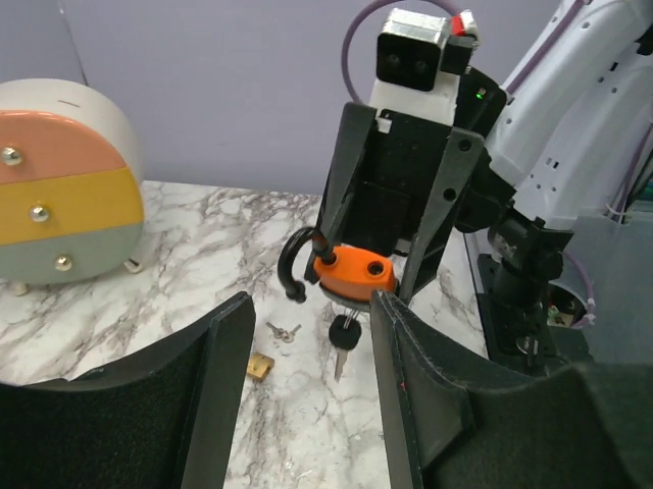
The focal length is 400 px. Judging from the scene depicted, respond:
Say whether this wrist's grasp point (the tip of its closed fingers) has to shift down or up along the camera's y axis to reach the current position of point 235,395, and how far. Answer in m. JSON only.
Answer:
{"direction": "down", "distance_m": 0.025}

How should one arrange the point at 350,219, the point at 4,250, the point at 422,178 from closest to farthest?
the point at 422,178
the point at 350,219
the point at 4,250

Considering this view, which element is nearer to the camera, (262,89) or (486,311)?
(486,311)

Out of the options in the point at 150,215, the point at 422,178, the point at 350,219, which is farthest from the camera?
the point at 150,215

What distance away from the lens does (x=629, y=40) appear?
0.346 m

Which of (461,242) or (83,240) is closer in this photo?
(83,240)

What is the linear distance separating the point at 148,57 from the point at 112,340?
1.750 ft

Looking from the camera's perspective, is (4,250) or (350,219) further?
(4,250)

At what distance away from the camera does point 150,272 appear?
0.605 metres

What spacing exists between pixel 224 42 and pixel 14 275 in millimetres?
498

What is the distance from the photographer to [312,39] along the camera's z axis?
0.681 m

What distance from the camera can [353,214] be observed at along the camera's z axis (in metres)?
0.290

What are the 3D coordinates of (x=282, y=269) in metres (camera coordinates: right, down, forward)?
(-0.022, 0.009, 0.183)

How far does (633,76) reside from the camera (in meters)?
0.374

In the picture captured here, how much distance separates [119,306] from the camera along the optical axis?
0.548 meters

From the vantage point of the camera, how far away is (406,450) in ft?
0.274

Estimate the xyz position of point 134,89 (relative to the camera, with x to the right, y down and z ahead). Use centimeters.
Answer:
(-38.5, -31.6, 77.8)

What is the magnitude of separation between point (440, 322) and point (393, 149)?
333mm

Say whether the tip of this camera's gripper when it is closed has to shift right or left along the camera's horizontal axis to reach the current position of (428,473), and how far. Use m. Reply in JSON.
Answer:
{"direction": "right", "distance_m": 0.025}

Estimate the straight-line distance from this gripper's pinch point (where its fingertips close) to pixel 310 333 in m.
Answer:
0.379

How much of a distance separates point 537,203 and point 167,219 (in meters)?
0.596

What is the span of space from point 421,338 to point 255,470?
354 mm

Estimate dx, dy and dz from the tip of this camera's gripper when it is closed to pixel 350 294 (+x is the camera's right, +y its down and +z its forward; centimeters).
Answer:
(1.8, 0.6, 6.7)

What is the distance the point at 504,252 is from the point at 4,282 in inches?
27.75

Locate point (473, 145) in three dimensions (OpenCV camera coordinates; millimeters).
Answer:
(89, -65, 246)

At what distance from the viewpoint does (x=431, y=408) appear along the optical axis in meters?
0.064

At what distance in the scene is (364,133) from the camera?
0.843ft
